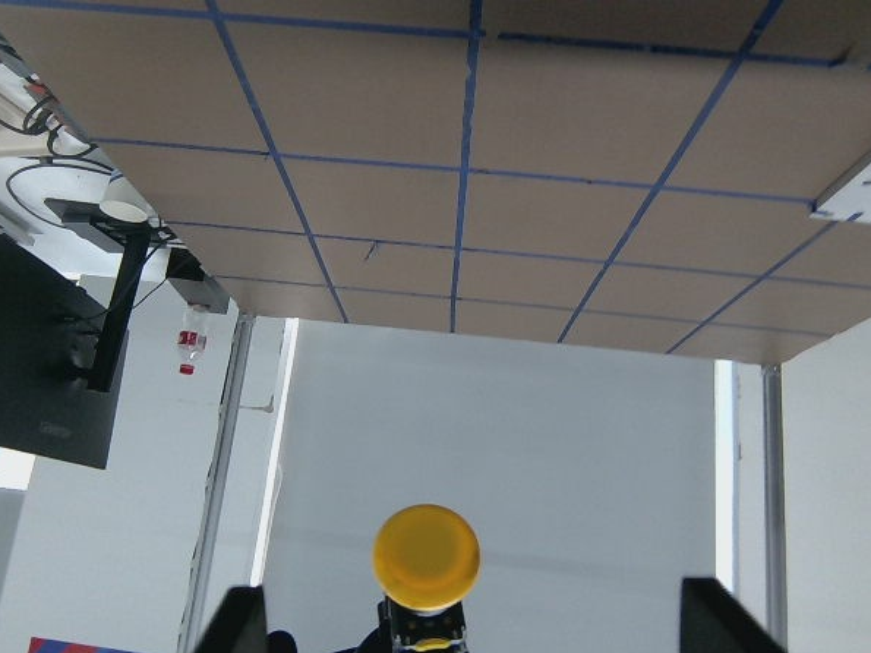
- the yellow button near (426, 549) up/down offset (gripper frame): down by 49 mm
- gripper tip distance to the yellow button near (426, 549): 154 mm
